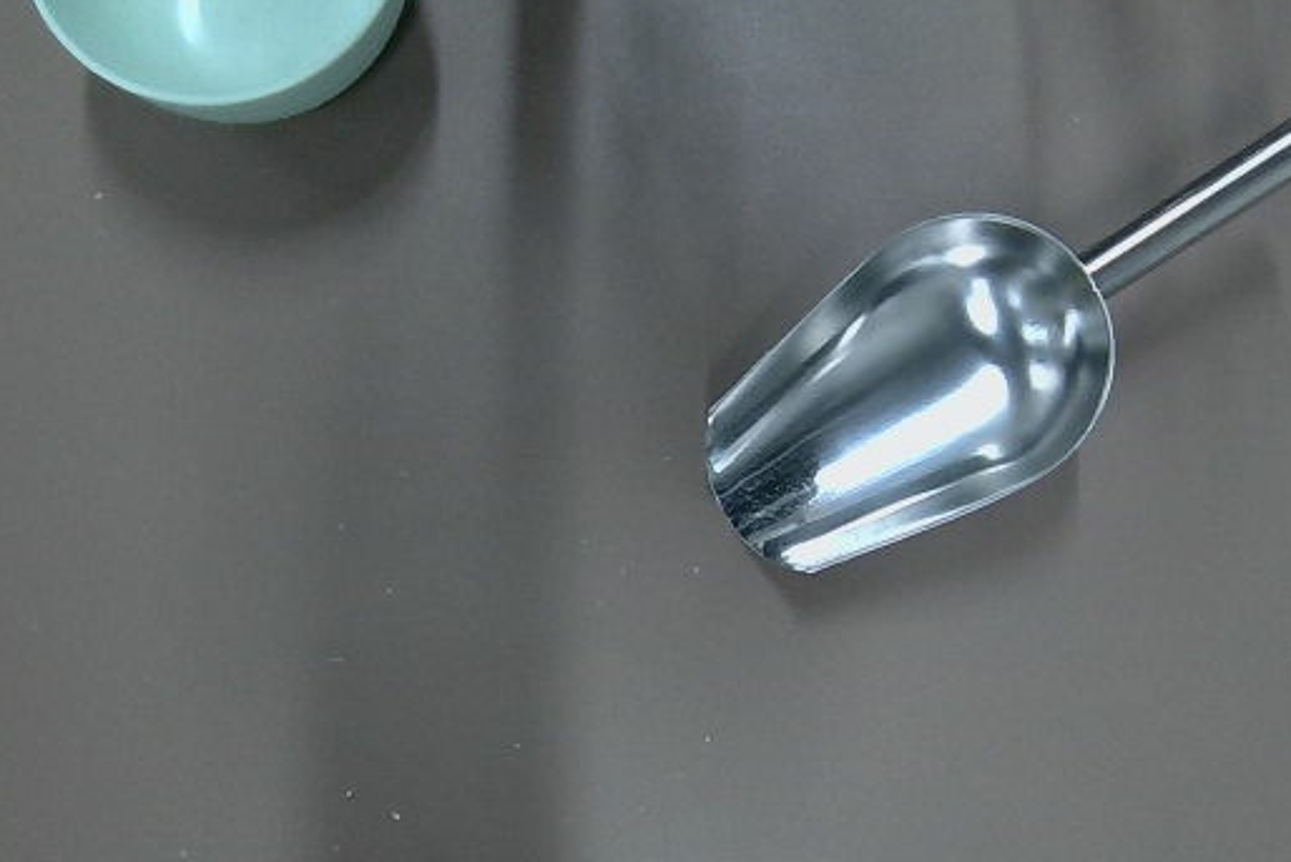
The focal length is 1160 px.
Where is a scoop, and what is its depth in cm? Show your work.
Pixel: (948, 373)
Endpoints: (944, 220), (1101, 403)
Apparent span = √((1101 - 944)² + (403 - 220)²) = 241 px
True span ≈ 8.6 cm
Depth = focal length × true span / apparent span = 1160 × 8.6 / 241 = 41.4 cm
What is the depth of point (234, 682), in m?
0.43
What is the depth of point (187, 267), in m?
0.44
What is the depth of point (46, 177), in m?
0.45
